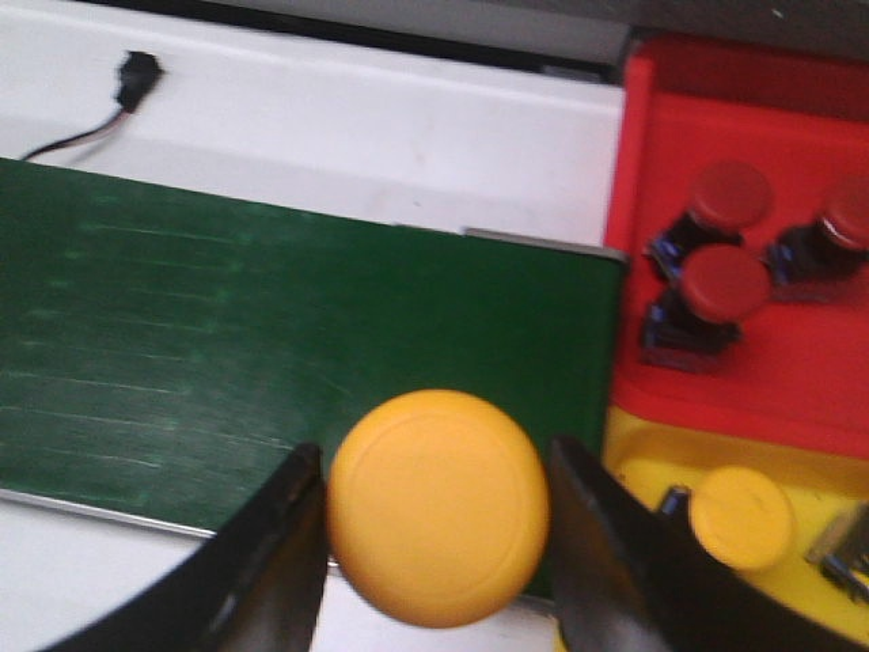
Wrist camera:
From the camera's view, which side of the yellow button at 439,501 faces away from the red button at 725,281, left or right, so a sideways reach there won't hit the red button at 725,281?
left

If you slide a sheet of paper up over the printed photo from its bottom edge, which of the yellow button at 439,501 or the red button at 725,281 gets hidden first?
the yellow button

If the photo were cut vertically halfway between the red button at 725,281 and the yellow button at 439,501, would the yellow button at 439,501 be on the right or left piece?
left

